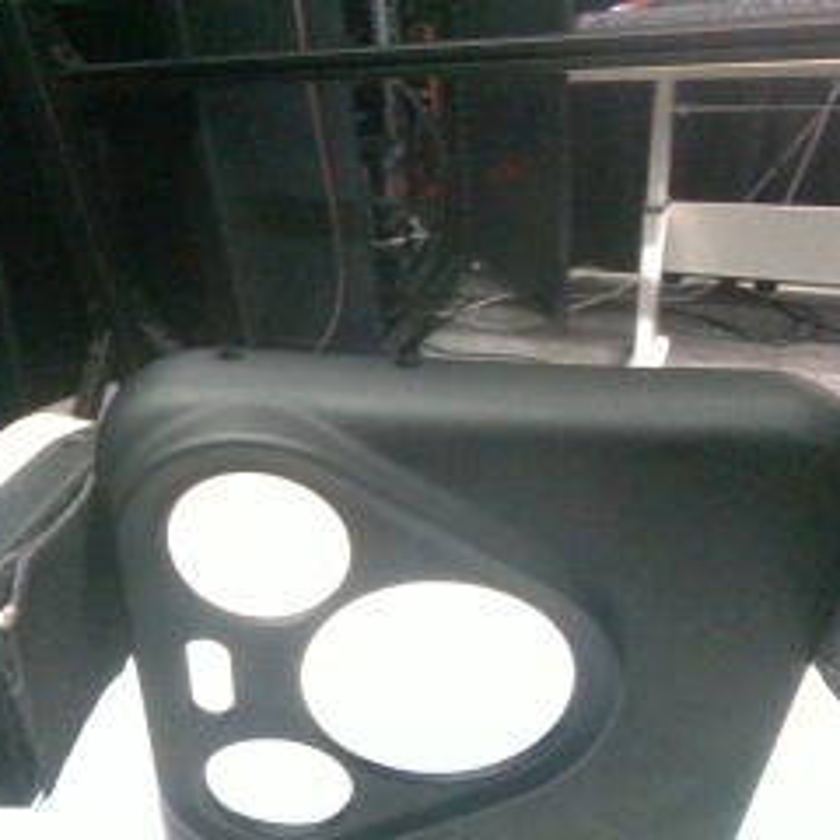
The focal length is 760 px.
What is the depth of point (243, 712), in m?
0.086
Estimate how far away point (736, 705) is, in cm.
8.5
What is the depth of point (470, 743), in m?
0.087
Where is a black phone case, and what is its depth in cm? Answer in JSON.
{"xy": [481, 614], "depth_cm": 8.0}
